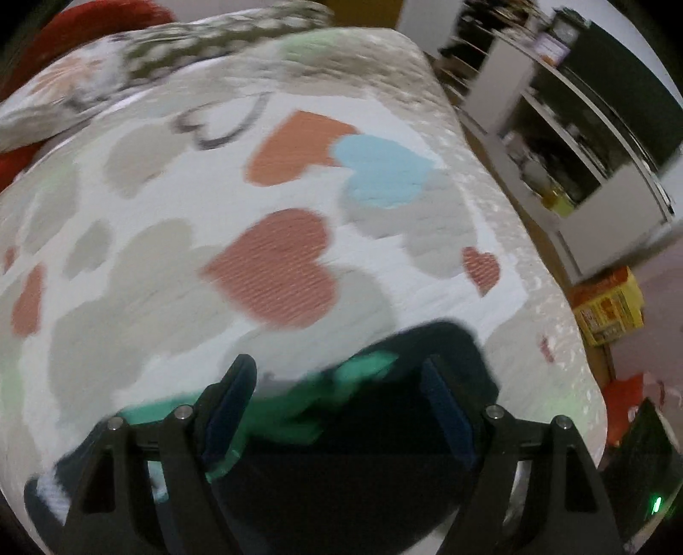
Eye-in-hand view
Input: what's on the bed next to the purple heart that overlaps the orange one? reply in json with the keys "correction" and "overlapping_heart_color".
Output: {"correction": "the heart overlapping the orange one isn't purple", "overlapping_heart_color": "light blue"}
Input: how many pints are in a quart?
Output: two pints
Input: Along the optical axis, what's the offset from the spot at (x=349, y=375) to the spot at (x=156, y=188)? In centimetres, please.
Output: about 4.7 cm
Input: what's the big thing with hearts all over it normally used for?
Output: it's a bed cover, used to cover a bed and keep it neat or warm.
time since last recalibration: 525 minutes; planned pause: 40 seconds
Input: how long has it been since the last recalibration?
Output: it's been 525 minutes since the last recalibration.
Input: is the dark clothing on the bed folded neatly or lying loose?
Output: lying loose
